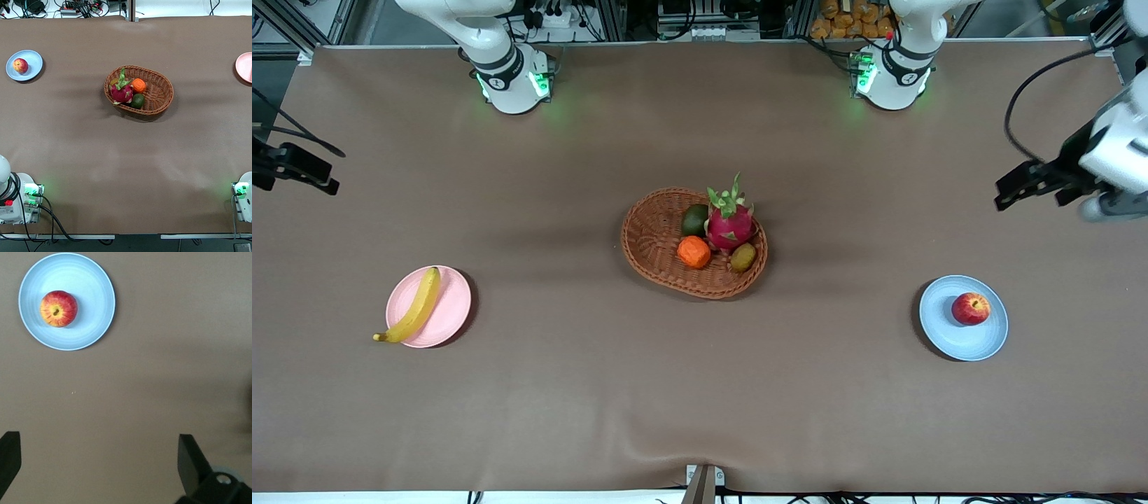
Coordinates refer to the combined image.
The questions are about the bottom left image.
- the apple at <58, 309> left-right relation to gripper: Left.
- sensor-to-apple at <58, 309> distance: 0.504m.
